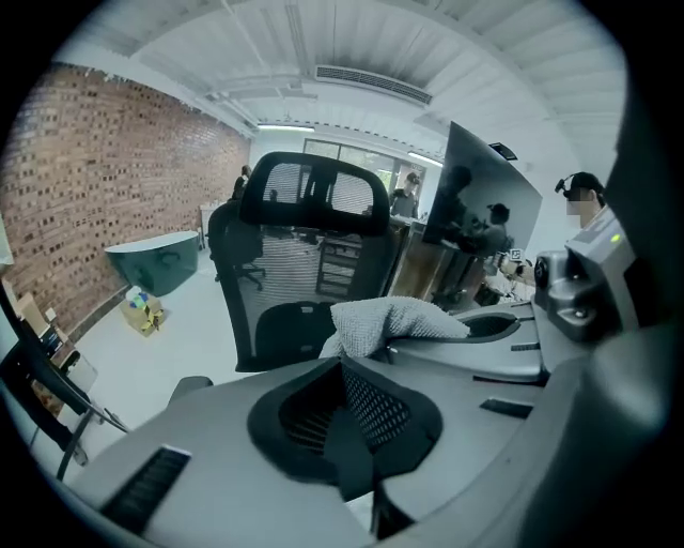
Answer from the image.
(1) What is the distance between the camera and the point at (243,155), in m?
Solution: 2.73 meters
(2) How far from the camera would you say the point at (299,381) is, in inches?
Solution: 3 inches
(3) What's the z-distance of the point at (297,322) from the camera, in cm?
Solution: 45 centimeters
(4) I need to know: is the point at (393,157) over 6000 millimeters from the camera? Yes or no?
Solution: no
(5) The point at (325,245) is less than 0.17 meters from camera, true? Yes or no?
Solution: no
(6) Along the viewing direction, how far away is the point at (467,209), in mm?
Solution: 749 millimeters
